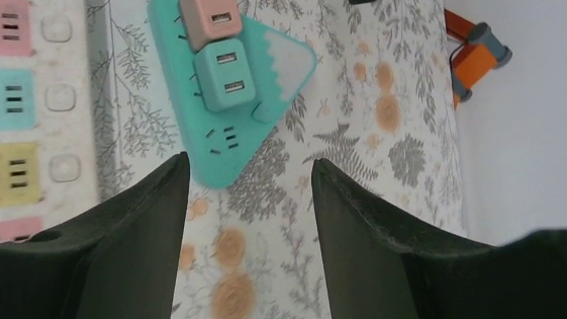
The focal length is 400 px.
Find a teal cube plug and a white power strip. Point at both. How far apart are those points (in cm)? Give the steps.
Teal cube plug: pixel (222, 68), depth ≈ 24.2 cm
White power strip: pixel (8, 20), depth ≈ 22.6 cm
Offset in the image plane ≈ 12.4 cm
Depth offset = 24.2 - 22.6 = 1.6 cm
Total distance = √(offset in the image plane² + depth offset²) = √(12.4² + 1.6²) = 12.5 cm
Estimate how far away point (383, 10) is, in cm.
45.2
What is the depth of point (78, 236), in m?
0.073
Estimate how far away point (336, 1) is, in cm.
41.3
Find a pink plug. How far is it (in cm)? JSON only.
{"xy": [208, 4], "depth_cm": 24.1}
